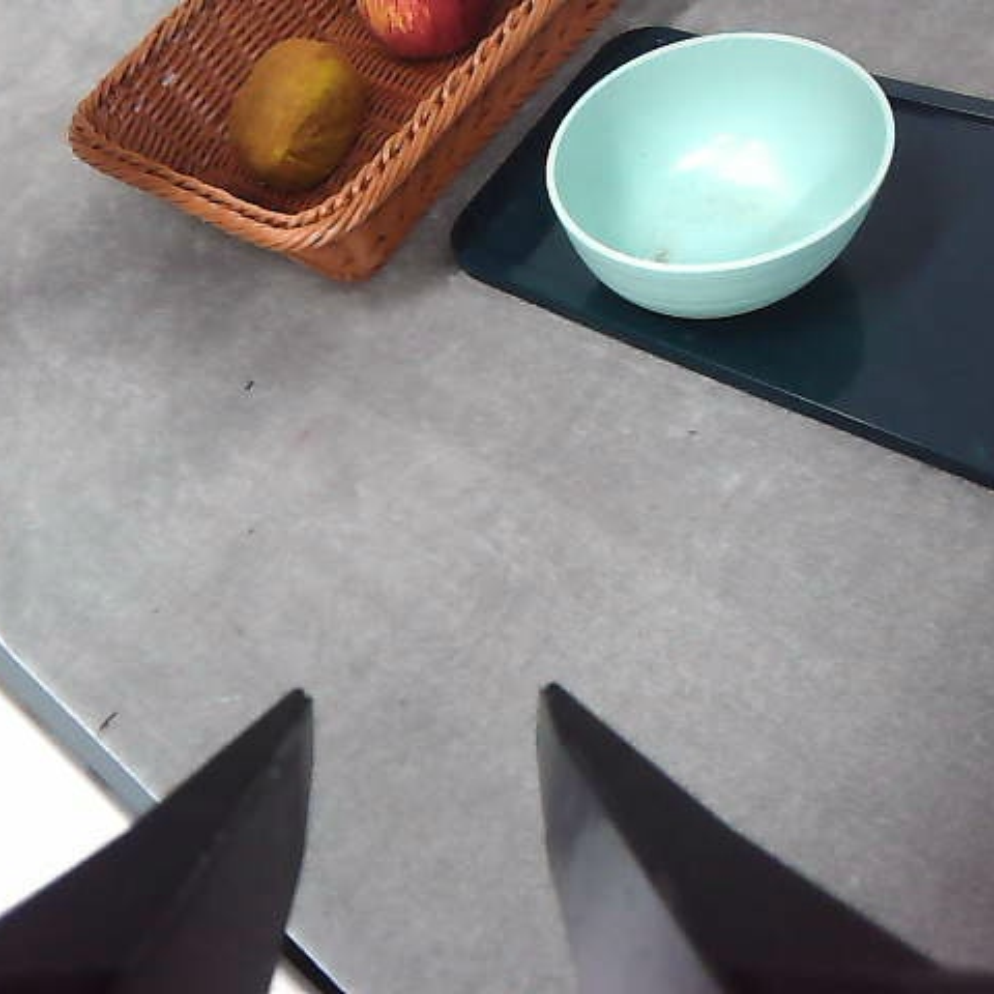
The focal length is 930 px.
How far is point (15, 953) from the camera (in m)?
0.068
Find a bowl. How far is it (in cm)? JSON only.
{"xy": [719, 166], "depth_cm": 39.5}
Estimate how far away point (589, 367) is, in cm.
38.2
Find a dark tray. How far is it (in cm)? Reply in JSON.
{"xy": [922, 346], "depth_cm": 33.9}
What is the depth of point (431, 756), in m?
0.320
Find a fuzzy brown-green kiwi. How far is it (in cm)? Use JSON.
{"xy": [301, 104], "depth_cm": 43.0}
